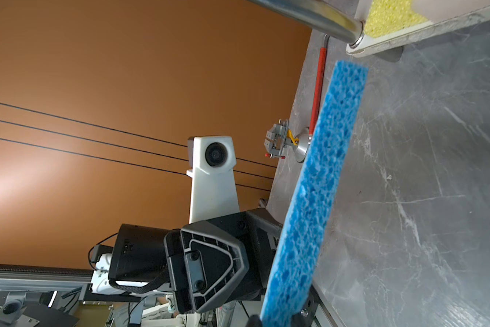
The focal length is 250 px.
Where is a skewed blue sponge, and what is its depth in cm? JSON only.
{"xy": [314, 194], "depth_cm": 9.9}
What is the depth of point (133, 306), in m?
0.73
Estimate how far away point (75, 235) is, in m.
0.67
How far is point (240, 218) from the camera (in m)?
0.24
